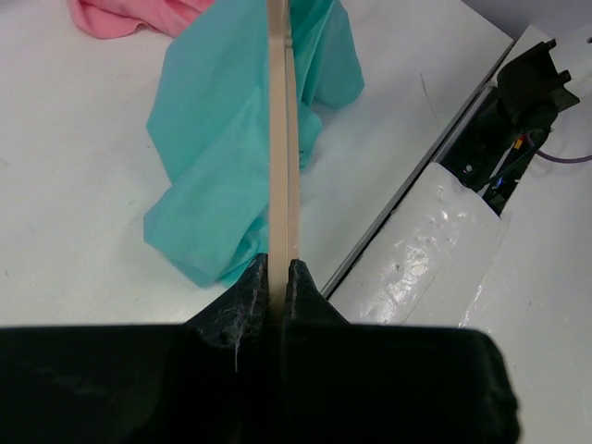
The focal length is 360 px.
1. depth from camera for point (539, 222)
53.4 centimeters
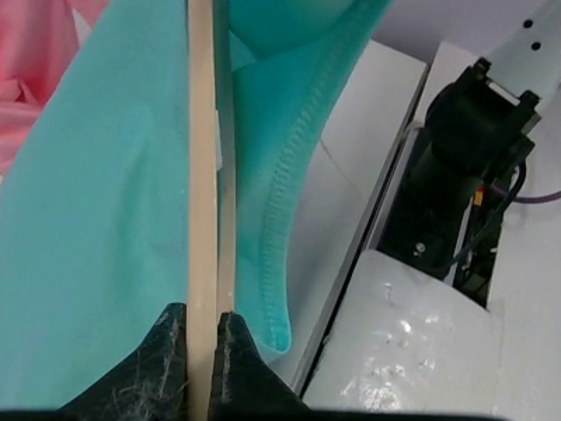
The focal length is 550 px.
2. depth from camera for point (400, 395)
44.3 centimeters
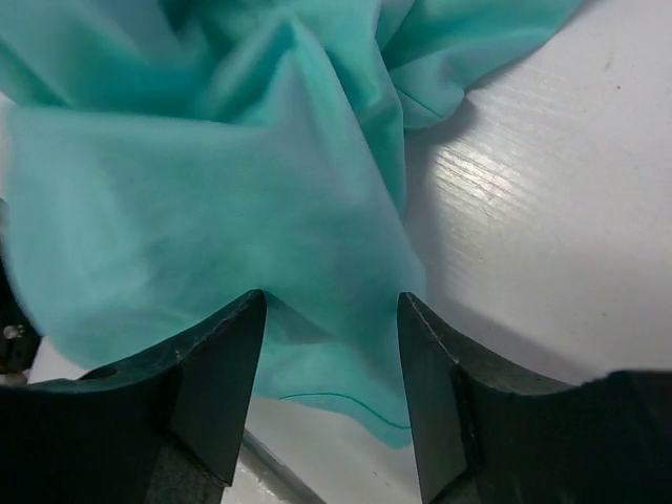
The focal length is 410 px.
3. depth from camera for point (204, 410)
9.0 centimeters
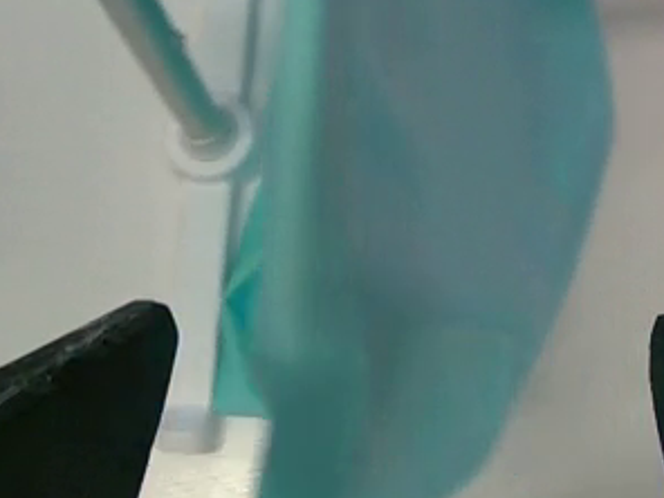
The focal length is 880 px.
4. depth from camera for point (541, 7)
52.2 centimeters
